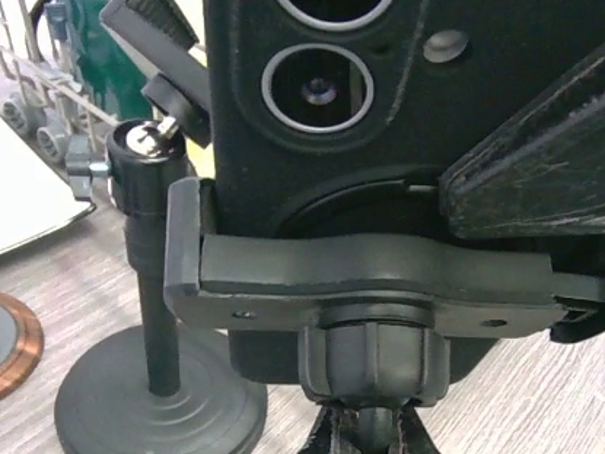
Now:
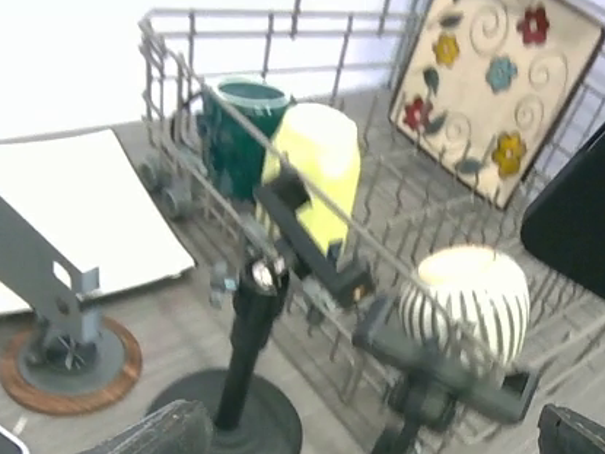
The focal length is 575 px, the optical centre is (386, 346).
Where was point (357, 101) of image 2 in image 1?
hidden
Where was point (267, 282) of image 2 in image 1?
[150, 147]
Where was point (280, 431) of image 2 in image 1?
[235, 384]
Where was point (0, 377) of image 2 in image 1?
out of view
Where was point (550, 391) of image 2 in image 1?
hidden
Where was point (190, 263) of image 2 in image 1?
[85, 207]
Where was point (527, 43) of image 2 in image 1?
out of view
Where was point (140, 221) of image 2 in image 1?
[13, 169]
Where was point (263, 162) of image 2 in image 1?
hidden
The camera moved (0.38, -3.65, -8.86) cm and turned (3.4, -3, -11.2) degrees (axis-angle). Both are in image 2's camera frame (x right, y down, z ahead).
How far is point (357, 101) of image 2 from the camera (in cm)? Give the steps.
In image 1: hidden, so can't triangulate
Estimated depth ~ 82.1 cm
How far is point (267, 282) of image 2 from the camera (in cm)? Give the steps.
In image 1: (150, 147)
Lens distortion: small
With the camera's turn undone = (150, 147) rotated by (-3.4, 3, 11.2) degrees = (227, 150)
Parallax in y = 150 - 282 = -132 px
Pixels from centre = 150 - 346 = -196 px
Depth = (focal length * move down - pixels from centre * move ahead) / parallax = (575 * (-3.65) - (-196) * (-8.86)) / (-132) = (-2098.75 - 1736.56) / (-132) = -3835.31 / (-132) = 29.1 cm
